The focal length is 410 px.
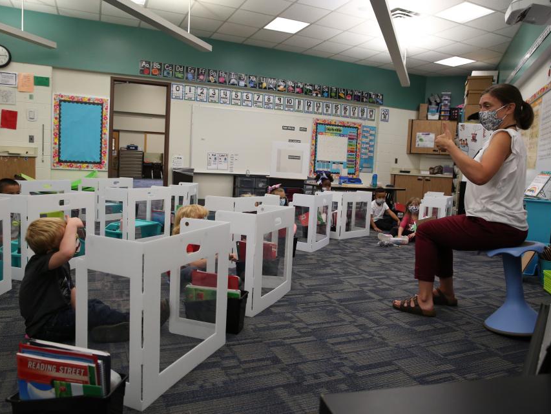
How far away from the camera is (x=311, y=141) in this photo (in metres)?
8.11

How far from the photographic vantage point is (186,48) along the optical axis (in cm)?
698

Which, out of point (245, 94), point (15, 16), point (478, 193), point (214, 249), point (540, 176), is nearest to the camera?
point (214, 249)

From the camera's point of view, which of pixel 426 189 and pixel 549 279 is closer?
pixel 549 279

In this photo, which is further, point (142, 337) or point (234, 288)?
point (234, 288)

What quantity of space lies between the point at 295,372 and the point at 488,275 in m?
2.67

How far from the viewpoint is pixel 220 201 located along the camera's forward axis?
10.4ft

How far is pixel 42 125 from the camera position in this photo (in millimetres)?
6267

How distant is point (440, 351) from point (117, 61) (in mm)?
6416

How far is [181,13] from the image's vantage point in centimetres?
597

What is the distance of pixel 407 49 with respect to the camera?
7100mm

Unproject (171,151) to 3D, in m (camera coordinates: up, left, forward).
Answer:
(0.95, 1.78, 7.06)

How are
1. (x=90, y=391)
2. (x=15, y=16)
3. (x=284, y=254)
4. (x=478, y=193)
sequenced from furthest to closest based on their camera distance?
(x=15, y=16) → (x=284, y=254) → (x=478, y=193) → (x=90, y=391)

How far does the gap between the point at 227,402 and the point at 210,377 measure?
180 millimetres

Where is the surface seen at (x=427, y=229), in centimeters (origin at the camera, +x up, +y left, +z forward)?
(-13, -84, 231)

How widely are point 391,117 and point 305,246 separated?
555 cm

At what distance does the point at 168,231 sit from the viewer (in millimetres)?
3908

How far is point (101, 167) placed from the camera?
6.68m

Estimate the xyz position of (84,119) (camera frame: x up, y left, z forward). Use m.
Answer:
(1.37, 3.02, 6.49)

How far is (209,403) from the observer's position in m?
1.45

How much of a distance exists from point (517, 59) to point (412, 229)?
2885 millimetres

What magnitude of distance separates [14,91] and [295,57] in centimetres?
474

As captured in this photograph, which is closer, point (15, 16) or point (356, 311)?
point (356, 311)
